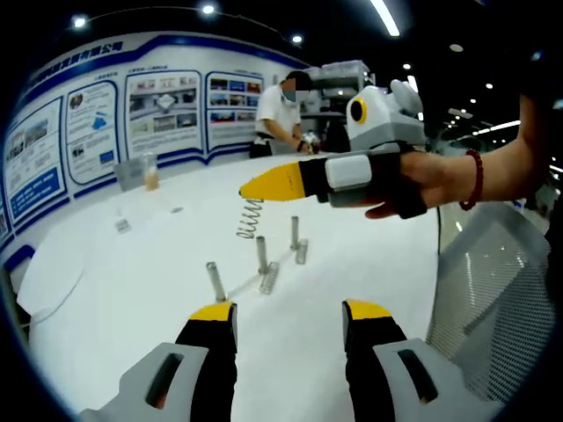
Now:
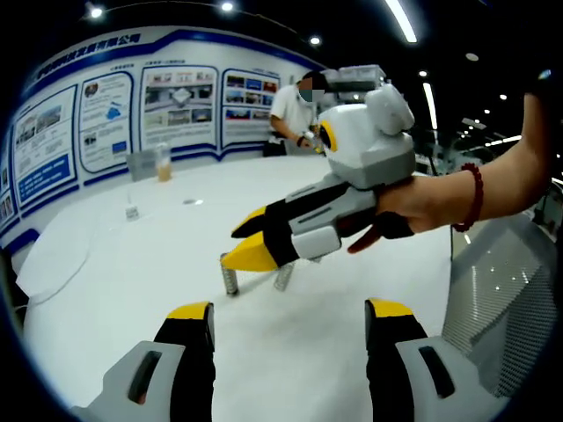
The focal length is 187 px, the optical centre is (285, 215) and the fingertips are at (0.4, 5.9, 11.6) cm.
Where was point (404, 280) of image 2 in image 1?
[391, 272]
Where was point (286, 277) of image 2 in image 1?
[271, 281]
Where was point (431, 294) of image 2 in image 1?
[420, 285]
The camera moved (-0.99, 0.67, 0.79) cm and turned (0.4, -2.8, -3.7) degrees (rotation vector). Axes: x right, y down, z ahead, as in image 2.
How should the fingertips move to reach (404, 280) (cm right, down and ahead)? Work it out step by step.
In image 1: (391, 272)
Lens distortion: too large to triangulate
Depth ≈ 22.1 cm
Right of the camera ≈ 17.3 cm
Down from the camera ≈ 9.6 cm
Offset = (right, down, depth) - fingertips = (17.3, 9.6, 22.1) - (0.4, 5.9, 11.6) = (16.9, 3.7, 10.5) cm
If I closed now, would that point be between the fingertips? no
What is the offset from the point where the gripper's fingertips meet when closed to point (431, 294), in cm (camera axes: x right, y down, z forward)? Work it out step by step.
In image 1: (420, 285)
Lens distortion: too large to triangulate
Depth ≈ 18.5 cm
Right of the camera ≈ 20.5 cm
Down from the camera ≈ 11.2 cm
Offset = (right, down, depth) - fingertips = (20.5, 11.2, 18.5) - (0.4, 5.9, 11.6) = (20.1, 5.3, 6.9) cm
If I closed now, would that point be between the fingertips? no
